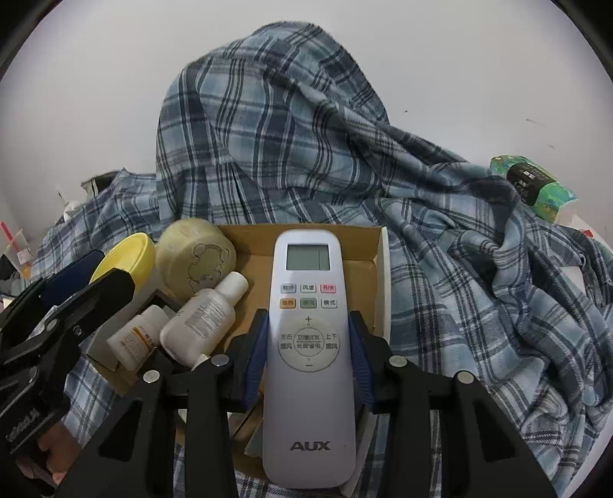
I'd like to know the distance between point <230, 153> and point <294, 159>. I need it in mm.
64

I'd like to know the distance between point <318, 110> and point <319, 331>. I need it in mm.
182

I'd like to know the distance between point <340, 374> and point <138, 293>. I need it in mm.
223

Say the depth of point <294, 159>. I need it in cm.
21.4

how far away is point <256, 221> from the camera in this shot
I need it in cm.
25.9

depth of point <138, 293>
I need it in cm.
20.4

